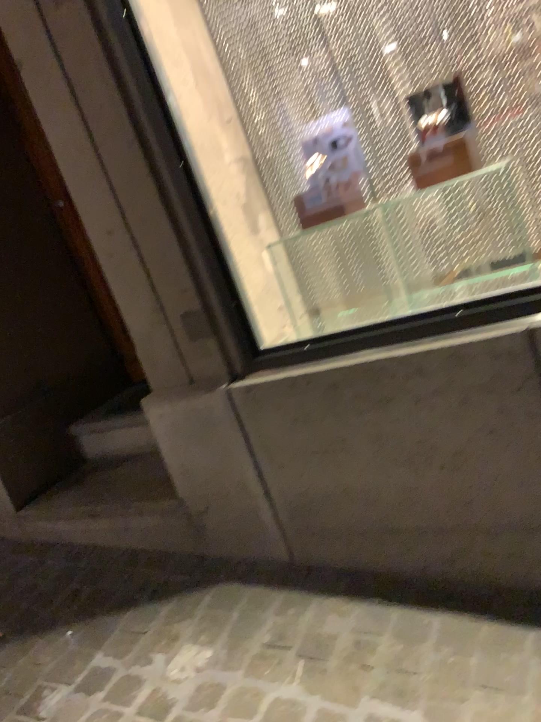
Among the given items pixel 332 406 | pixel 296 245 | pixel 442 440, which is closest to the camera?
pixel 442 440

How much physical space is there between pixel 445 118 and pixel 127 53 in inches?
31.6

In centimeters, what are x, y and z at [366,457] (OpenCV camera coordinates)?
(25, 27, 157)

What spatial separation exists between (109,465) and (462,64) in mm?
1868

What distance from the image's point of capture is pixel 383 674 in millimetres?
1310

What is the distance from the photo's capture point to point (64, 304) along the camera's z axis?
9.02 feet

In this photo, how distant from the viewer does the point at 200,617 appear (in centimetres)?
163

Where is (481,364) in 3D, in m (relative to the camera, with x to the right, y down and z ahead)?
(0.47, 0.02, 1.34)

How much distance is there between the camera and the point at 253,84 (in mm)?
2021

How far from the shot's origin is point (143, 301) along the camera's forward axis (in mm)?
1723

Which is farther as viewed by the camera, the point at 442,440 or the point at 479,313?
the point at 442,440

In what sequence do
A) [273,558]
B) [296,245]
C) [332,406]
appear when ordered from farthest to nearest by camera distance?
[296,245] > [273,558] > [332,406]

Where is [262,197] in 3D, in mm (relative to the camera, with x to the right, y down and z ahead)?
(-23, -523, 2027)

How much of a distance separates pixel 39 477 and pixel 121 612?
2.99 ft

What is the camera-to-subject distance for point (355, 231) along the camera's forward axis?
2.04 meters

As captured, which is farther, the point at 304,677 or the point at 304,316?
the point at 304,316

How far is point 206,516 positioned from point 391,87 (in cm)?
142

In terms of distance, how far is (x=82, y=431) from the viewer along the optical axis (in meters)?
2.55

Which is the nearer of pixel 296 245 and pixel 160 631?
pixel 160 631

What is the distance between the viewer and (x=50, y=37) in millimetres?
1546

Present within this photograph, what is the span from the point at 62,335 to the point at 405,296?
68.5 inches

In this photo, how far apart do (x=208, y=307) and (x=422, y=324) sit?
588 mm

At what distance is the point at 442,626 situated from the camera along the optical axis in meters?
1.38
